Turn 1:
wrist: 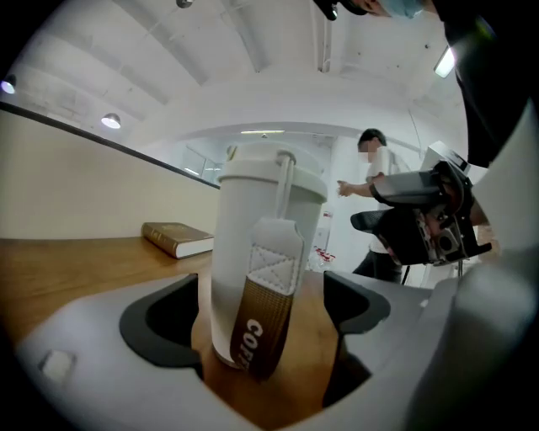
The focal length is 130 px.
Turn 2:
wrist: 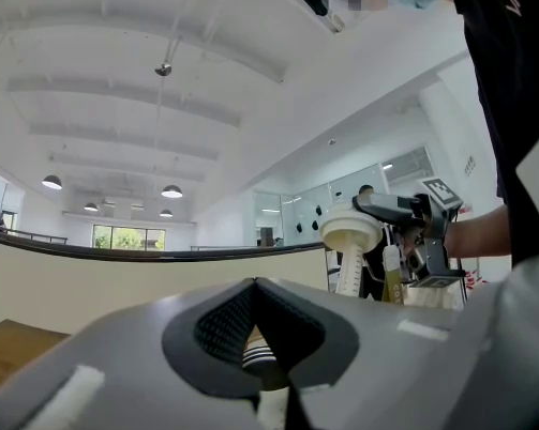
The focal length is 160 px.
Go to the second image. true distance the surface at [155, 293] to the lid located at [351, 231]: 0.58 metres
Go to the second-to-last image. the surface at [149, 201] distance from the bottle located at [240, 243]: 0.48 metres
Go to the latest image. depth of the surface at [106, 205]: 4.11 metres
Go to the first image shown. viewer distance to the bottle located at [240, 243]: 0.07 metres
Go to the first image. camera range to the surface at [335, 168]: 2.41 metres
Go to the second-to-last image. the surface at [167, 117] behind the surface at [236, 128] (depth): 0.45 metres
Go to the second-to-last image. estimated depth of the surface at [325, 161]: 3.02 metres
